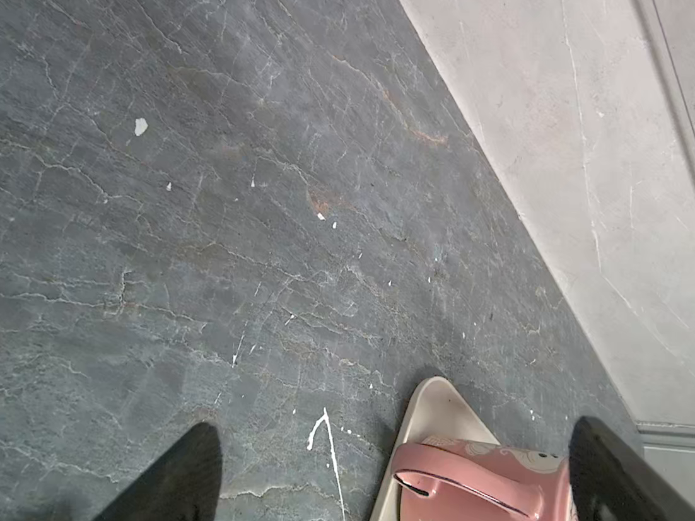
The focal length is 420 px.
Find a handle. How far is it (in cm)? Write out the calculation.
Pixel: (429, 467)
Endpoints: (394, 462), (543, 504)
Span in the image = √((543 - 394)² + (504 - 462)²) = 155 px
Real span ≈ 9.5 cm
Distance from the camera = focal length × real span / span in the image = 420 × 9.5 / 155 = 25.7 cm
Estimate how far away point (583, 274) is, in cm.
68.0
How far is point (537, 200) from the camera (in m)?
0.623
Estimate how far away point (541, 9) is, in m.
0.466
